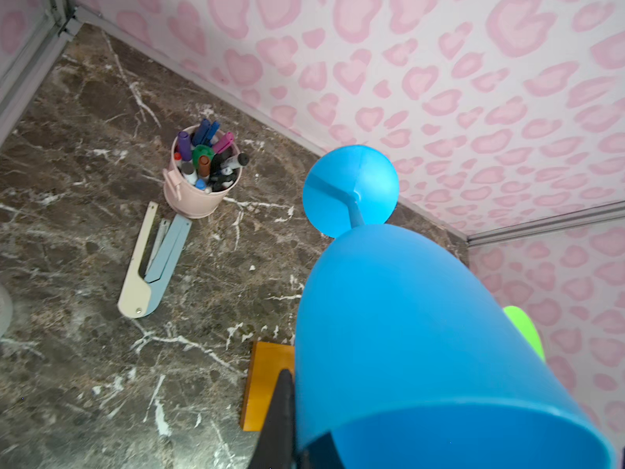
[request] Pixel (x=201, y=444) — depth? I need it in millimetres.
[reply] The range from the camera to pixel (x=201, y=444) is 370 millimetres.
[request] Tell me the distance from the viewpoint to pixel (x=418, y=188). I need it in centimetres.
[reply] The range from the camera to pixel (x=418, y=188) is 76.6 centimetres.
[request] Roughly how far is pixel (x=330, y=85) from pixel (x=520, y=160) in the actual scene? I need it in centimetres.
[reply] The direct distance between pixel (x=330, y=85) and pixel (x=520, y=160) works out to 46.1 centimetres.
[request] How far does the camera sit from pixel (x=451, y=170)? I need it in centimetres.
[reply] From the lens, pixel (x=451, y=170) is about 67.9 centimetres away.
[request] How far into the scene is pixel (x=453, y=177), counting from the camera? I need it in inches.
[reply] Measured from the camera, pixel (x=453, y=177) is 27.7 inches away.
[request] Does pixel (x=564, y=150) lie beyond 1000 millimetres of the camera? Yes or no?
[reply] no
